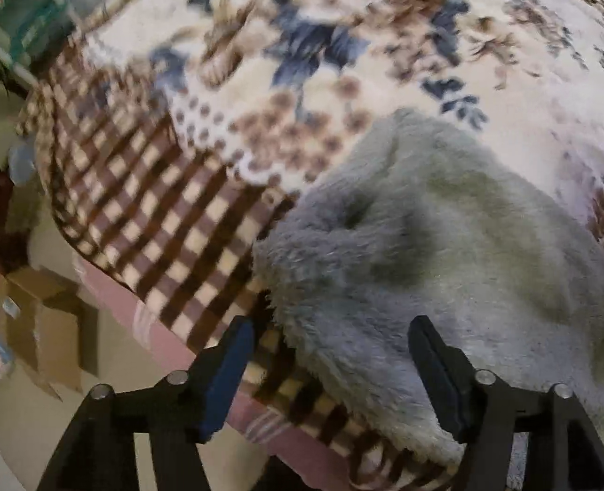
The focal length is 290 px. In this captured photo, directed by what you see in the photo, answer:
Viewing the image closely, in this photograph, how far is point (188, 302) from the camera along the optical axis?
19.6 cm

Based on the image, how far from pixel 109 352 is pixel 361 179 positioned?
3.069ft

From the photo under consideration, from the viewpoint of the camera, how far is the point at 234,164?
8.37 inches

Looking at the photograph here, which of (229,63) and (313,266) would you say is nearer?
(313,266)

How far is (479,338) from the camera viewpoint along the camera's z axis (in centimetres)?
16.3

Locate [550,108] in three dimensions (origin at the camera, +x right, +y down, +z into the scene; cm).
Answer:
(27.9, -16.0, 20.7)

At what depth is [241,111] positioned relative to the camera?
0.717 ft

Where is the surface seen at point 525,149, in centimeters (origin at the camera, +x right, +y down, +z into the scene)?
(21.2, -9.3, 20.3)

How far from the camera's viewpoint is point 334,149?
21.1 centimetres

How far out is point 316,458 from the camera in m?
0.210

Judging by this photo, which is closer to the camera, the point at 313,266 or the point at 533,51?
the point at 313,266

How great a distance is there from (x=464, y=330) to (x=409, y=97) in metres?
0.195

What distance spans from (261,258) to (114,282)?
7.18 inches

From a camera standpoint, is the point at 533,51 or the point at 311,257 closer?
the point at 311,257

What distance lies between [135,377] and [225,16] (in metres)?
0.912

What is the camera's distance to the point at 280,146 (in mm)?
213

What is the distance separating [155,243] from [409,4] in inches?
14.09

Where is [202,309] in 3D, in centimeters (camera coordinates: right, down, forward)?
(-7.2, 4.5, 19.5)

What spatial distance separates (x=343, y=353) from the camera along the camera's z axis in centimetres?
15.4

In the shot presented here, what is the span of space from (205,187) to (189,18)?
0.240 m

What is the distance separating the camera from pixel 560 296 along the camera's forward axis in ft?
0.532
